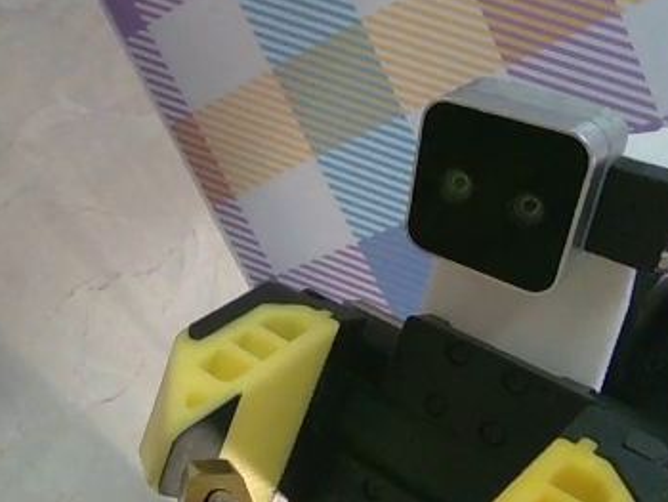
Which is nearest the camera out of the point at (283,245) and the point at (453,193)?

The point at (453,193)

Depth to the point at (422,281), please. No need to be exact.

71 cm

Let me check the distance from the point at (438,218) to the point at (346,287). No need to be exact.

53 cm

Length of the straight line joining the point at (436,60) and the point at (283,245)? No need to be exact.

22 cm

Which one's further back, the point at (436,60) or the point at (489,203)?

The point at (436,60)

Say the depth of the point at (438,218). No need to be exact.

19 cm

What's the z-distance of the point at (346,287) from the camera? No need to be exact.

73 cm

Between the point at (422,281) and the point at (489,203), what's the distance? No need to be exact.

53 cm

